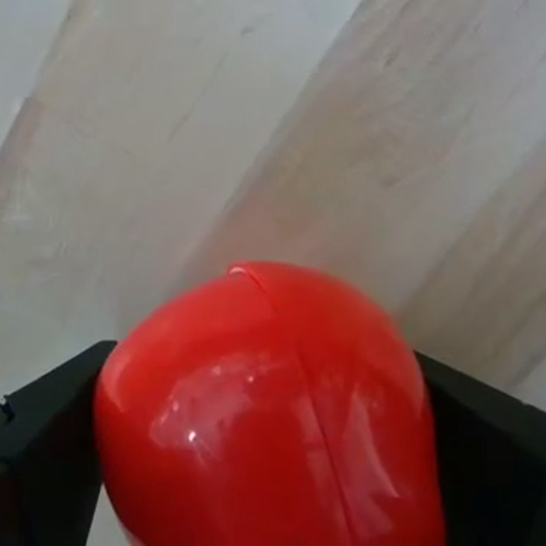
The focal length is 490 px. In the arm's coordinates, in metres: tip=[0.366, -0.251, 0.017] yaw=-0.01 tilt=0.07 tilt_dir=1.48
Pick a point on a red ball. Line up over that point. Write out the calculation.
Red ball: at (266, 401)
Where the gripper would land: (246, 363)
Offset right in the image ≈ -0.001 m
Offset up in the image ≈ 0.014 m (as if seen from straight overhead; perspective puts the point's pixel below the landing spot)
Image right, in the arm's axes = (cos(yaw), sin(yaw)) = (cos(-0.01), sin(-0.01)) = (1.000, -0.010)
Image up, in the arm's axes = (-sin(yaw), cos(yaw)) = (0.010, 1.000)
Move = offset right × image right + offset up × image up = -0.001 × (1.000, -0.010) + 0.014 × (0.010, 1.000) = (-0.001, 0.014) m
Target = tip + move = (0.366, -0.251) + (-0.001, 0.014) = (0.365, -0.237) m
Distance to move = √((-0.001)² + 0.014²) = 0.014 m
Lined up to begin with (within 0.02 m)? 0.014 < 0.02, so yes
